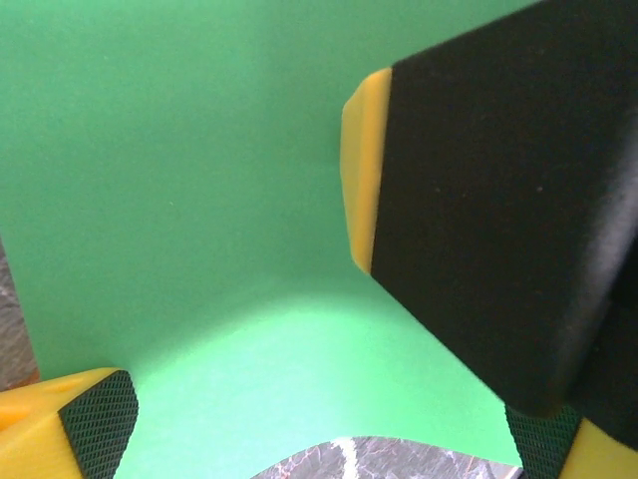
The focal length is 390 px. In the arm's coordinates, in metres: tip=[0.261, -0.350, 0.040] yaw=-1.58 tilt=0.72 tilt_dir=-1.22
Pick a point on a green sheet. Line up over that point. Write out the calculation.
Green sheet: pixel (173, 224)
Spot straight below the gripper: (260, 344)
Gap right in the picture ≈ -0.021 m
Gap up in the picture ≈ 0.038 m
Picture right, in the arm's axes = (cos(yaw), sin(yaw)) = (cos(-1.58), sin(-1.58)) = (-0.009, -1.000)
Picture up, in the arm's axes = (-sin(yaw), cos(yaw)) = (1.000, -0.009)
Move = gap right × picture right + gap up × picture up = -0.021 × (-0.009, -1.000) + 0.038 × (1.000, -0.009) = (0.038, 0.021) m
Goal = tip + move = (0.261, -0.350) + (0.038, 0.021) = (0.299, -0.329) m
Distance to move = √(0.038² + 0.021²) = 0.043 m
Lined up before moving (within 0.02 m)? 0.043 ≥ 0.02, so no
